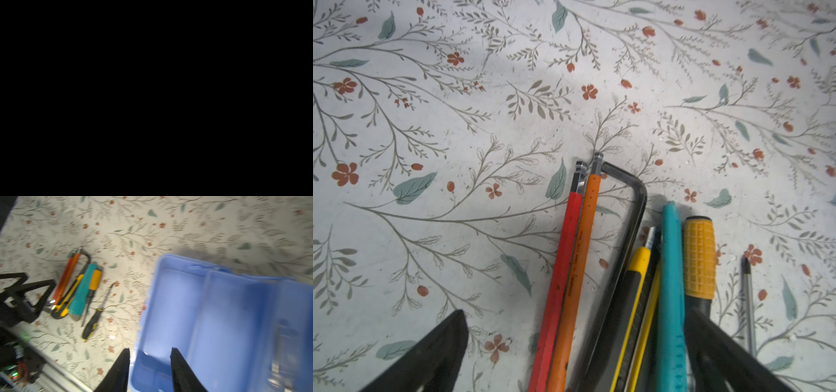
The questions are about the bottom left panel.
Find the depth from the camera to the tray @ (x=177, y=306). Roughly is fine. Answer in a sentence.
The tray @ (x=177, y=306) is at a depth of 28 cm.
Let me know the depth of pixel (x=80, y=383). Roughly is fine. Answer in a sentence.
The range from the camera to pixel (x=80, y=383) is 31 cm.
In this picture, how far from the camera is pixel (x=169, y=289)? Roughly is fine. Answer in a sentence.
Pixel (x=169, y=289) lies at roughly 29 cm from the camera.
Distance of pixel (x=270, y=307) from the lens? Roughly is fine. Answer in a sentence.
The distance from the camera to pixel (x=270, y=307) is 16 cm.
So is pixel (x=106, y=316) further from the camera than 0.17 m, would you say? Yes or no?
yes
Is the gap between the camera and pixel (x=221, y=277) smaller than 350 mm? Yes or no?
yes
